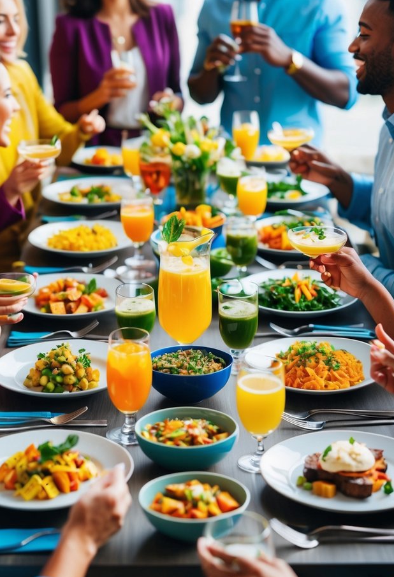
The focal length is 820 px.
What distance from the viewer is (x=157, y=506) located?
1.30 m

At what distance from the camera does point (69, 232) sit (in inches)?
101

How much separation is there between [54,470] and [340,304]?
101cm

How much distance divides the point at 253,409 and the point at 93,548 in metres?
0.40

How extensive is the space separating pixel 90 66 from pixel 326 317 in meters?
2.26

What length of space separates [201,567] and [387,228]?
1.47 m

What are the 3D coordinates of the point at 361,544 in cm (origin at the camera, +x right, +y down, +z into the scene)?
(25, 40, 127)

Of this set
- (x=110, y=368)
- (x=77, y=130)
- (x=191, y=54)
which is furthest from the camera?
(x=191, y=54)

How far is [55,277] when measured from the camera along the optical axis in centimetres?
231

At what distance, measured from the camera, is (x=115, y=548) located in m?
1.26

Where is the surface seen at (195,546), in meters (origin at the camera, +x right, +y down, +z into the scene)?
(0.00, 0.40, 1.27)

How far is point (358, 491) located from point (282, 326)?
72 cm

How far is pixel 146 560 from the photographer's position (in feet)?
4.04

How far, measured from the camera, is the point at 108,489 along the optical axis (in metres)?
1.22

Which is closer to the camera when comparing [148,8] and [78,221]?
[78,221]

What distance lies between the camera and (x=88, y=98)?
3.66 m

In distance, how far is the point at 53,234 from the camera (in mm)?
2644

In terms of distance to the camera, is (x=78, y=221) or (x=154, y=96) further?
(x=154, y=96)

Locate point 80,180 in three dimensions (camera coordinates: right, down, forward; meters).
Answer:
(-0.46, -0.42, 3.21)

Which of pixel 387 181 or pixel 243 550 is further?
pixel 387 181

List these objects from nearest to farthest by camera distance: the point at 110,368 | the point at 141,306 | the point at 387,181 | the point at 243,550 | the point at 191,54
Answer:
1. the point at 243,550
2. the point at 110,368
3. the point at 141,306
4. the point at 387,181
5. the point at 191,54

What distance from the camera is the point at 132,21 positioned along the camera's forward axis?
3904mm

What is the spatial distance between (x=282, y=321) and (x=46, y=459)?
85 cm
